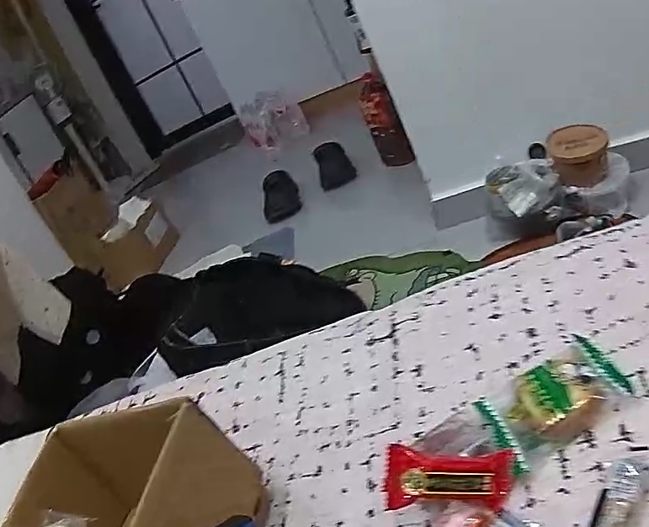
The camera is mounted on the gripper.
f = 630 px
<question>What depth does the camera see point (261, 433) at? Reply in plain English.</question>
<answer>Along the camera's viewing axis, point (261, 433) is 466 mm out.</answer>
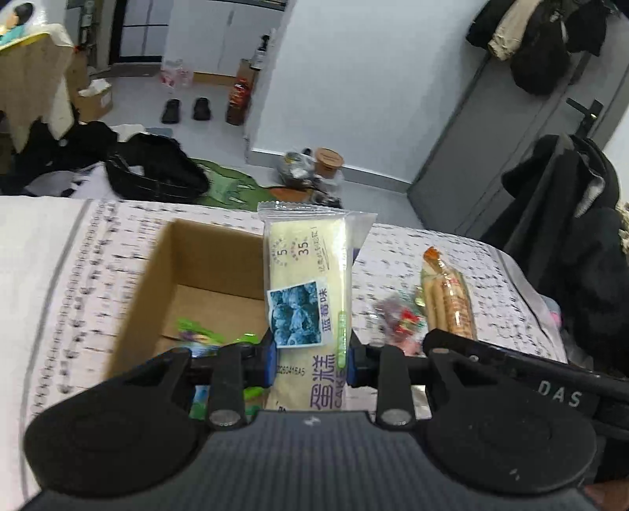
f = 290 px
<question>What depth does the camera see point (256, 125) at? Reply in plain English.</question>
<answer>Along the camera's viewing axis, point (256, 125) is 1257 mm out.</answer>
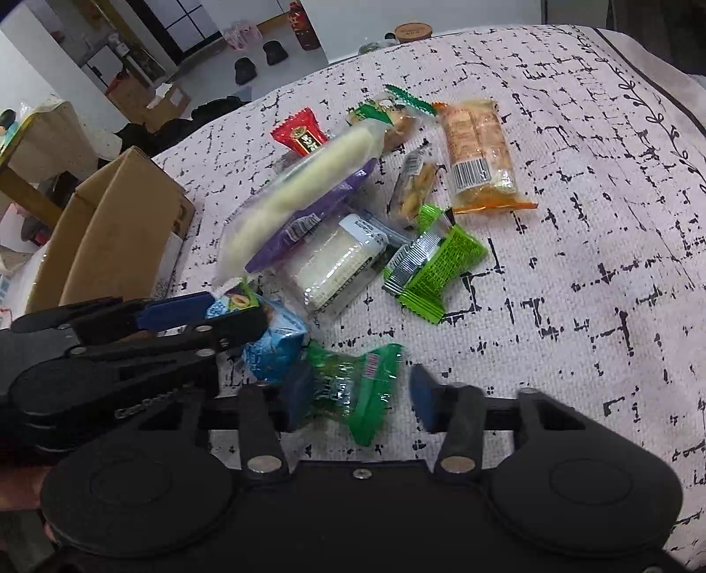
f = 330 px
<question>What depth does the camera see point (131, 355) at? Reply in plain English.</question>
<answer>Along the camera's viewing axis, point (131, 355) is 103 mm out.</answer>
